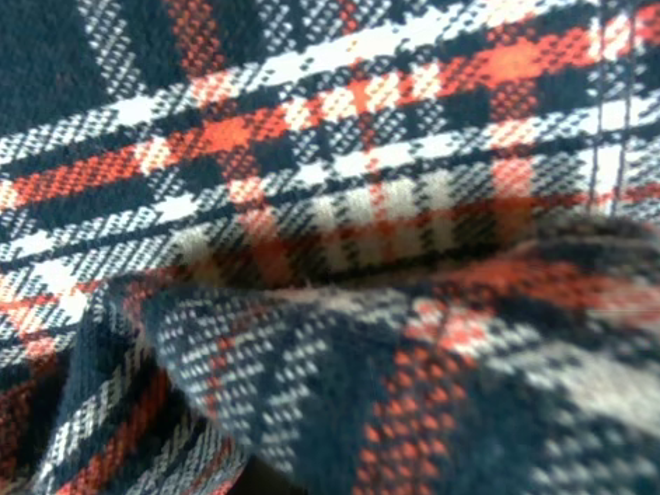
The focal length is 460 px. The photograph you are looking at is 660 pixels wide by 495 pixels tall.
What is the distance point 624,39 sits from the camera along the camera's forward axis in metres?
0.066

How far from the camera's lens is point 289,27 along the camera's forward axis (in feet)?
0.212

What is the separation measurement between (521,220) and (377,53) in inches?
1.43

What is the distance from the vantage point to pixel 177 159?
0.073 metres

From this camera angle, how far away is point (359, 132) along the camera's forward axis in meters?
0.072

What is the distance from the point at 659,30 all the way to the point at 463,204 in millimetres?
36

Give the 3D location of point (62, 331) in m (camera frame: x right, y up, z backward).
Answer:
(-0.053, -0.017, -0.088)

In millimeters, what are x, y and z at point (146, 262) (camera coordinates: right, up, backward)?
(-33, -3, -81)

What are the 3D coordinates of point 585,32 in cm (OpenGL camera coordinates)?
(3.7, 3.1, -6.5)

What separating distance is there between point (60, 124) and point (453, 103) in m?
0.061

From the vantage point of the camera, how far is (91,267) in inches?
3.22

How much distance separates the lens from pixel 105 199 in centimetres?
7.6

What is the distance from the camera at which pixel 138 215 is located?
7.8 cm

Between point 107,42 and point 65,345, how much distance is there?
0.059 meters

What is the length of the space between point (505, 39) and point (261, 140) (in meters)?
0.039

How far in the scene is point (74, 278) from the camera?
3.26 inches

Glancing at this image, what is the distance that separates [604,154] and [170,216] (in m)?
0.072

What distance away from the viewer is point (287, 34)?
0.065 m
